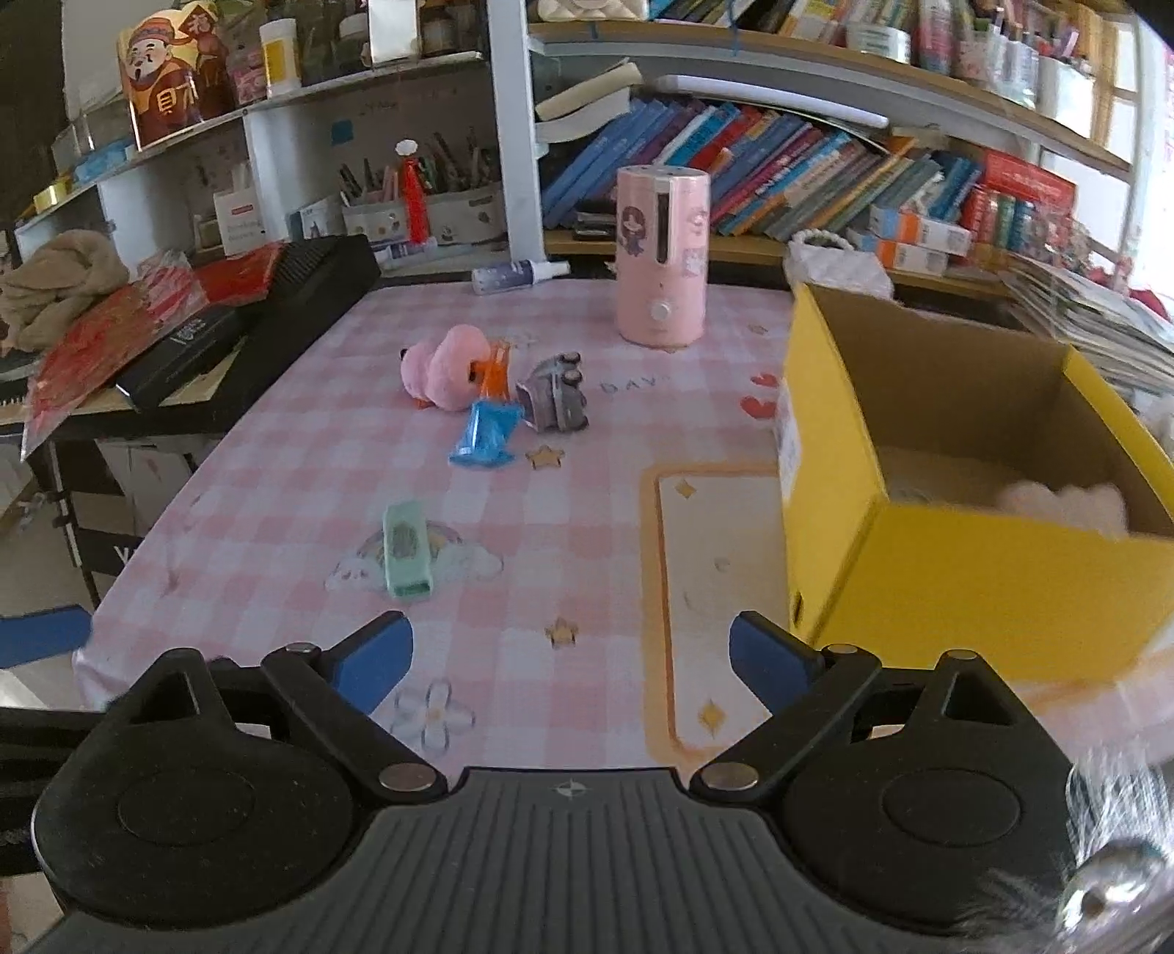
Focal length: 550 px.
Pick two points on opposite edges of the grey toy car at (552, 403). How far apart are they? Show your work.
Real span ≈ 5.7 cm
Endpoints: (546, 360), (556, 432)
Span in the image = √((556 − 546)² + (432 − 360)²) = 73 px
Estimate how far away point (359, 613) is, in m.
0.29
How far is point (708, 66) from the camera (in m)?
0.57
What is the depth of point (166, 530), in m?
0.34
